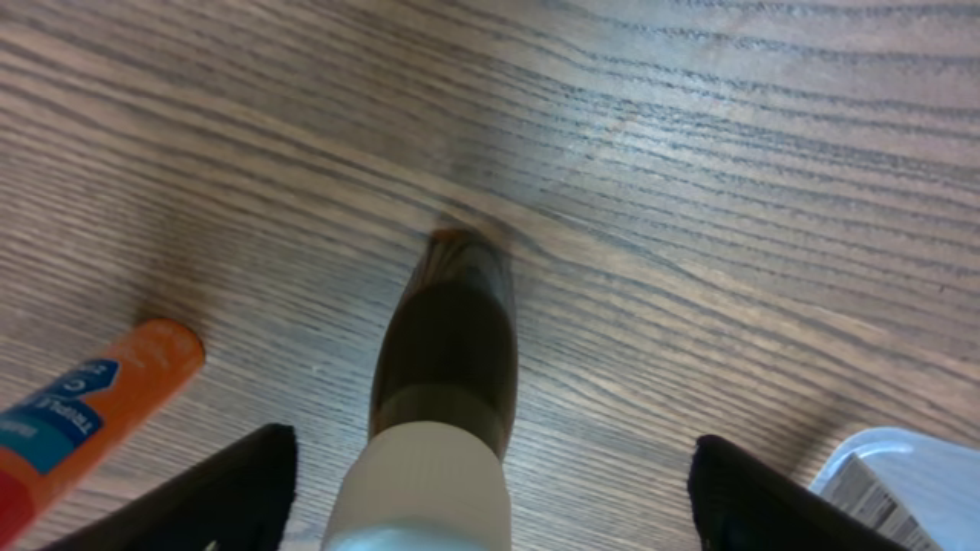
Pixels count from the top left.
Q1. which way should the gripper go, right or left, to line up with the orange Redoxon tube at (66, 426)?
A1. Left

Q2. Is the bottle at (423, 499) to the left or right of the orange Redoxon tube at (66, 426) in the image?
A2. Right

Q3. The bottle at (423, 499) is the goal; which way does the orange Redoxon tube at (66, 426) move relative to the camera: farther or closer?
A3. Closer

